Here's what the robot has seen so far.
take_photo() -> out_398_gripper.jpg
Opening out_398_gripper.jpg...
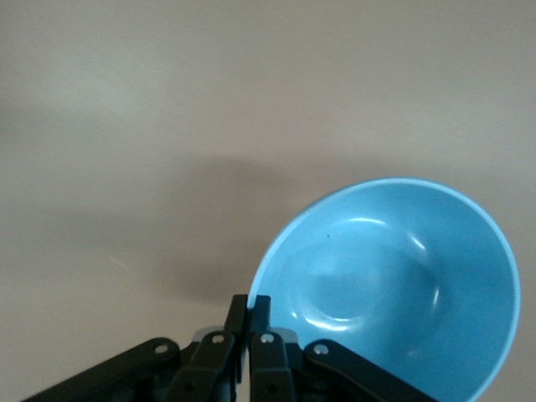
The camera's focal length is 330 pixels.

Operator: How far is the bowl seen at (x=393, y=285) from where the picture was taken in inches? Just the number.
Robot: 7.5
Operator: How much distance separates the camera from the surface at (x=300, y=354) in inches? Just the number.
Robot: 4.6
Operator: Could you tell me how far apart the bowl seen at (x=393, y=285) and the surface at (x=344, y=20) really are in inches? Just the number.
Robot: 8.3
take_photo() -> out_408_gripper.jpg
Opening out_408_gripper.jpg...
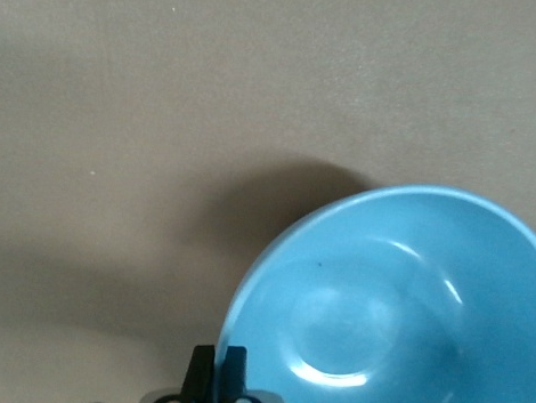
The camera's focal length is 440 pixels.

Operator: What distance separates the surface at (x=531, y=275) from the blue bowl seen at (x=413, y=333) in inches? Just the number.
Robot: 2.1
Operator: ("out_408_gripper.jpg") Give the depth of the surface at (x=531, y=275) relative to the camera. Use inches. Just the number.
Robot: 6.1
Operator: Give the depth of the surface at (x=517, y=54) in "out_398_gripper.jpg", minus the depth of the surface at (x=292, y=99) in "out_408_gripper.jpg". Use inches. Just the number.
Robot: 3.9
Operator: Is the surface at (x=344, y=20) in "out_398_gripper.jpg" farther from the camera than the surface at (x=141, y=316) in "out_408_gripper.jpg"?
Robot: yes
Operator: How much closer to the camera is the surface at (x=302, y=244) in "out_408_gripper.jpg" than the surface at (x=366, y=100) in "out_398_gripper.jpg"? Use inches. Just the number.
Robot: 4.2
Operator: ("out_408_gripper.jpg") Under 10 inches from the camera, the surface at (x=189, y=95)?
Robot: yes
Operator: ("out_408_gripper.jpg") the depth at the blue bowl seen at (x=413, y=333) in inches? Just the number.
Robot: 7.3
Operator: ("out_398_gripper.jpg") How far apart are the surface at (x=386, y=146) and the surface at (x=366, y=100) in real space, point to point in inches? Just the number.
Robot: 1.7
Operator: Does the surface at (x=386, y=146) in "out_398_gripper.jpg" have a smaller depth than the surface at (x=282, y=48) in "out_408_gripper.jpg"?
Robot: no
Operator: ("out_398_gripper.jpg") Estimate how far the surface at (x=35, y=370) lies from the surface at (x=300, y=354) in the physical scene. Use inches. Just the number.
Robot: 12.7
